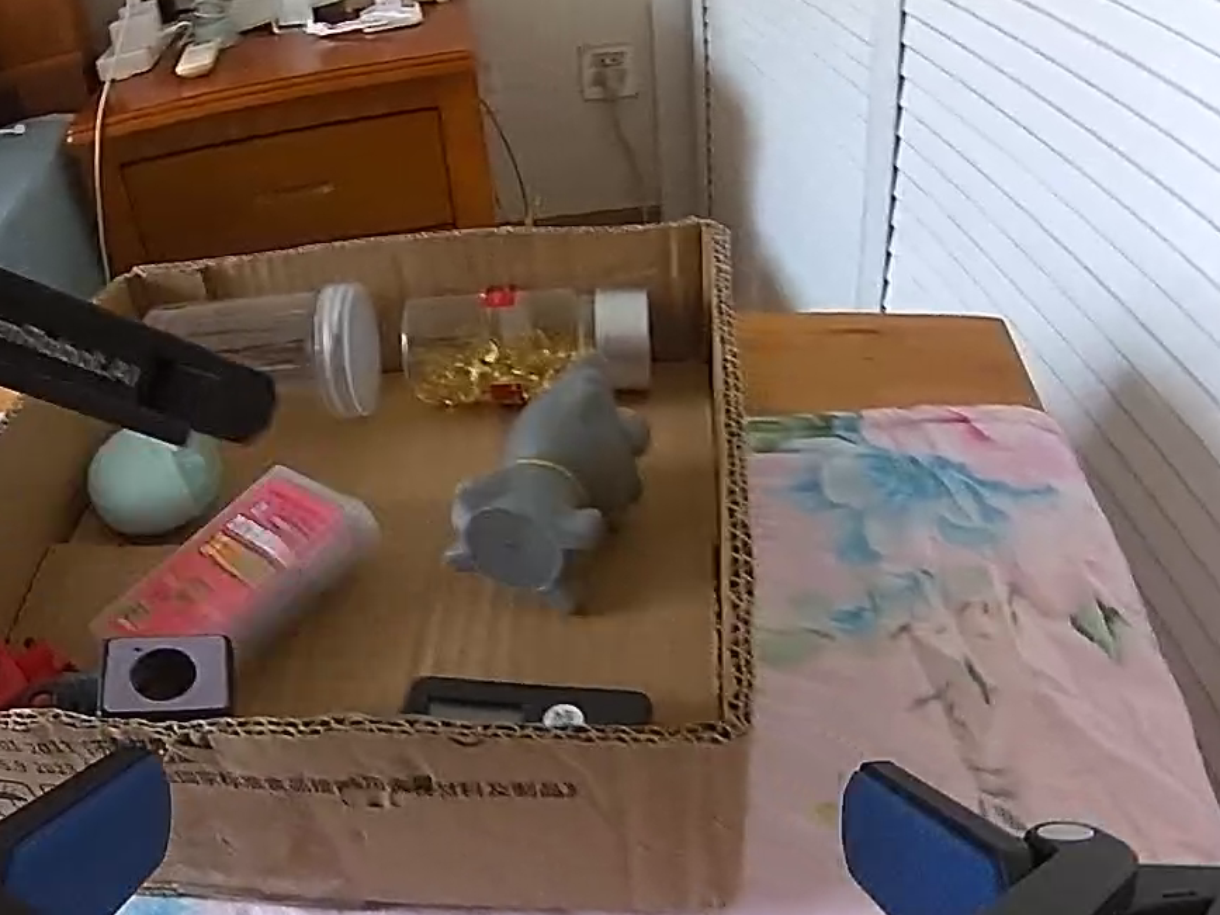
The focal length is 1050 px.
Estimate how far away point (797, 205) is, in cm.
108.5
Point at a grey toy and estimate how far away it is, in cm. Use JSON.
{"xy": [564, 479], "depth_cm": 30.2}
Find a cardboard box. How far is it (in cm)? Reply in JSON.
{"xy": [315, 797], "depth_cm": 22.7}
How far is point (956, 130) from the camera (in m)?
0.62
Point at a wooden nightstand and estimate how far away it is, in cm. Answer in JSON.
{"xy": [307, 138], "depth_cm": 110.3}
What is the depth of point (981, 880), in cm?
9.4
